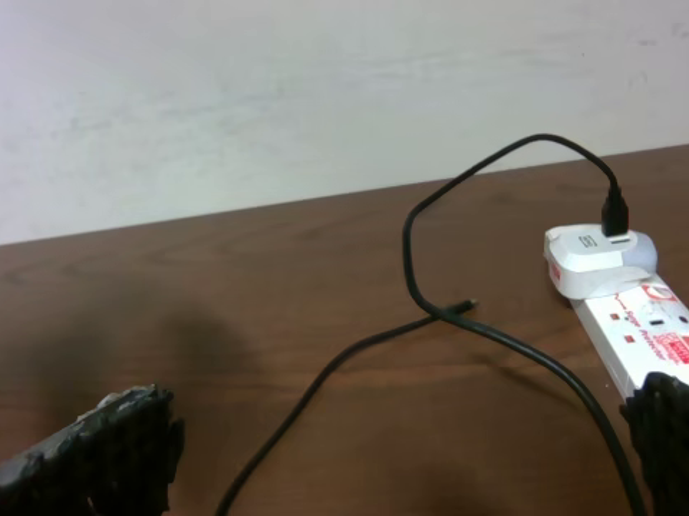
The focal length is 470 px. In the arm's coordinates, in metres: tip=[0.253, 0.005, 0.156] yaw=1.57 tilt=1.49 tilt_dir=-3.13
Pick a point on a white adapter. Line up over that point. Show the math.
White adapter: at (648, 336)
Going straight down, the gripper lands: below the image
Gap right in the image ≈ 0.138 m
Gap up in the image ≈ 0.162 m
Image right, in the arm's axes = (cos(yaw), sin(yaw)) = (cos(1.57), sin(1.57)) = (0.001, 1.000)
Image up, in the arm's axes = (-sin(yaw), cos(yaw)) = (-1.000, 0.001)
Move = gap right × image right + gap up × image up = 0.138 × (0.001, 1.000) + 0.162 × (-1.000, 0.001) = (-0.162, 0.138) m
New position = tip + move = (0.253, 0.005) + (-0.162, 0.138) = (0.091, 0.143) m
Length of the move = √((-0.162)² + 0.138²) = 0.213 m
Lined up before the move (within 0.02 m)? 0.213 ≥ 0.02, so no
